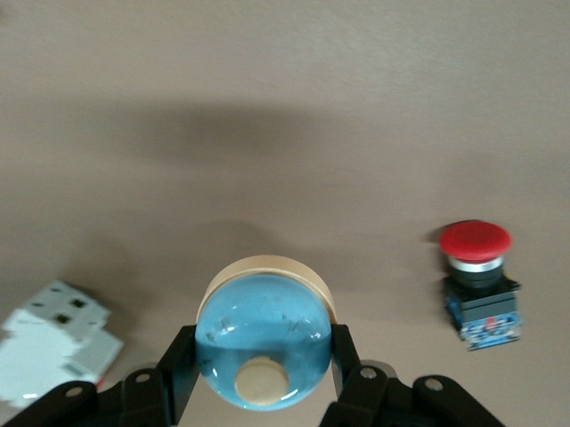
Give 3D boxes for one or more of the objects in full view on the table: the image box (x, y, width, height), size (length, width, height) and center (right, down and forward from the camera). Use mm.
- red emergency stop button: [440, 221, 72, 43], [35, 15, 32], [112, 15, 207] mm

